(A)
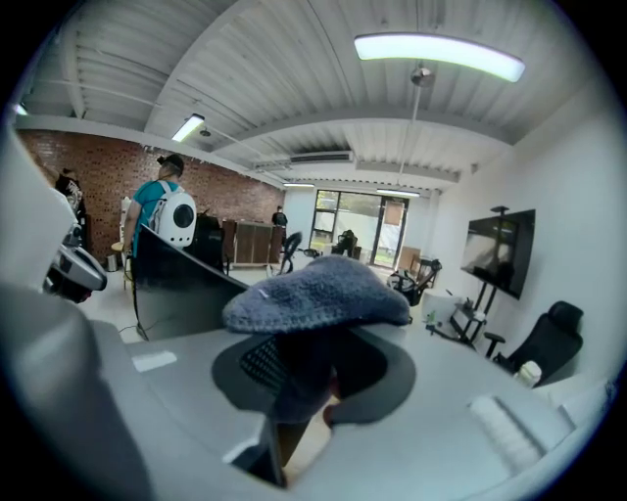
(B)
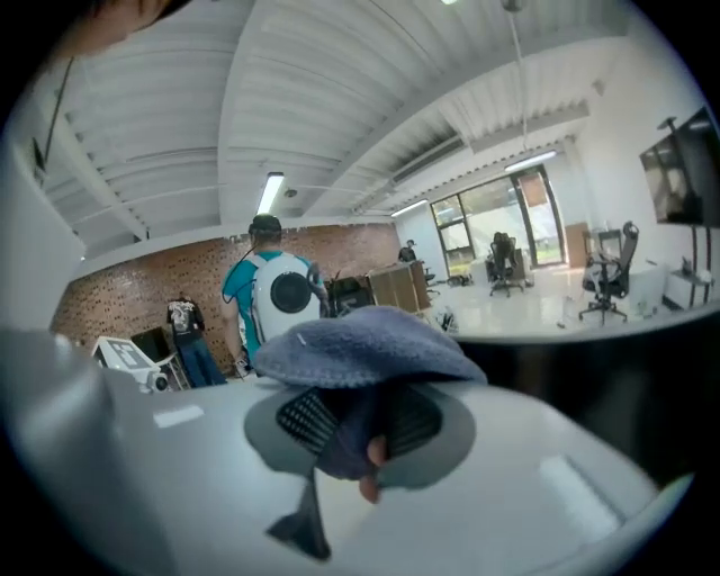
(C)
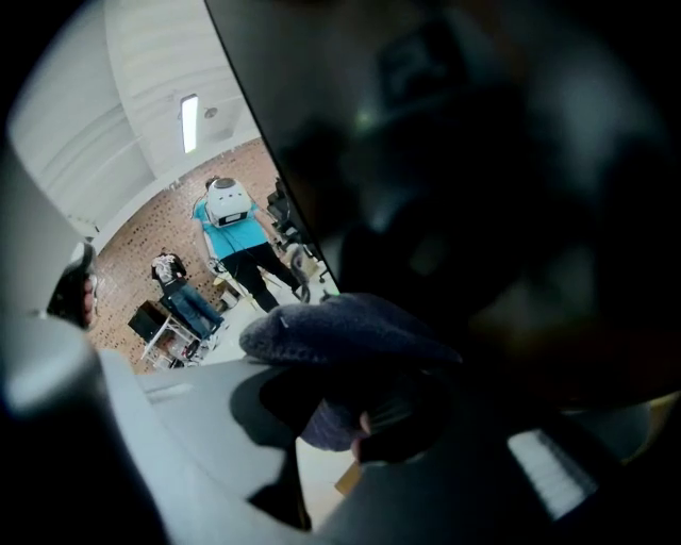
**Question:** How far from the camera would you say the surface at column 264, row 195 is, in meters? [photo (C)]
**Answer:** Approx. 3.09 m.

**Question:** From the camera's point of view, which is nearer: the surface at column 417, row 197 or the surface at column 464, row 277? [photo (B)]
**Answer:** The surface at column 464, row 277.

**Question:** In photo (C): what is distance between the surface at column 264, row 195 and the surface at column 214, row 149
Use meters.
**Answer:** Approx. 1.43 m.

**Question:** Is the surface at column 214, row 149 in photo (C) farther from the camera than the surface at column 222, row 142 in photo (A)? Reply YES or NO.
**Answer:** NO.

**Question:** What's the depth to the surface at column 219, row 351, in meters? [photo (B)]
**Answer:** Approx. 2.53 m.

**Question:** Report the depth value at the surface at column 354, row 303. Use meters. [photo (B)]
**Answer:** Approx. 1.67 m.

